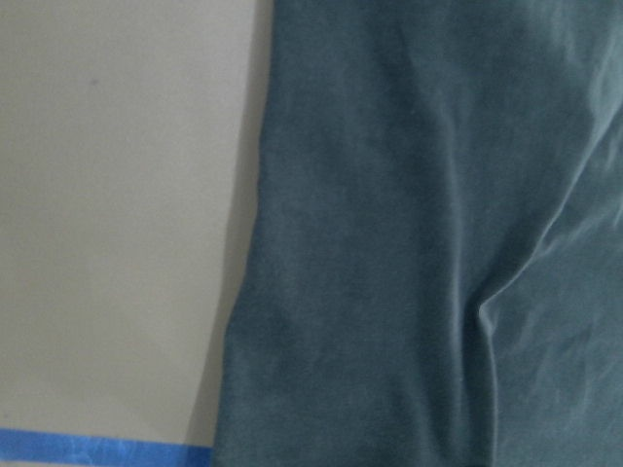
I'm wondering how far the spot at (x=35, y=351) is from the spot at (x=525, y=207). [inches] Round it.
about 8 inches

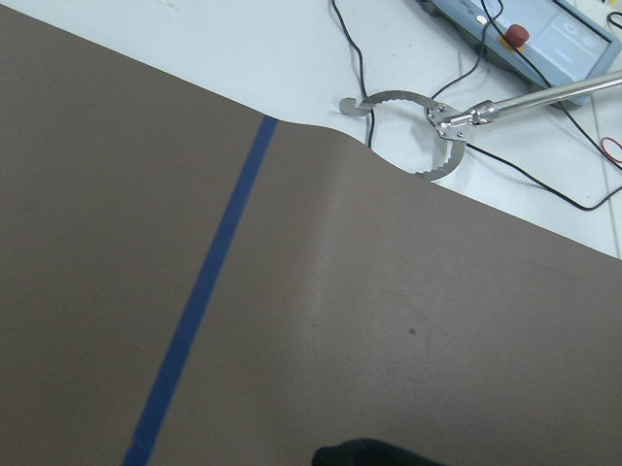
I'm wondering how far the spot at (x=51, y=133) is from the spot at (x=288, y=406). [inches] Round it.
about 8 inches

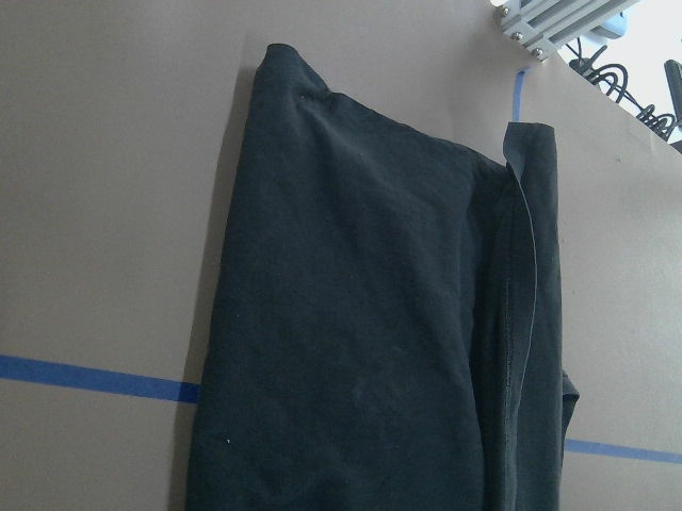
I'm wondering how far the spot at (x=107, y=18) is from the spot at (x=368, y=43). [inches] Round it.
about 7 inches

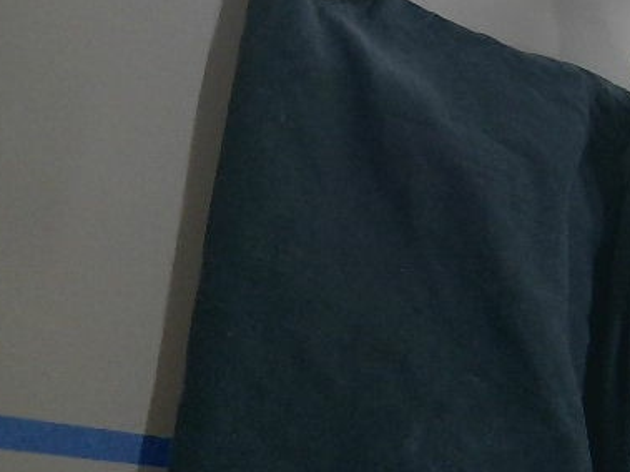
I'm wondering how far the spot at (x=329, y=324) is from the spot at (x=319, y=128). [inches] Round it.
about 3 inches

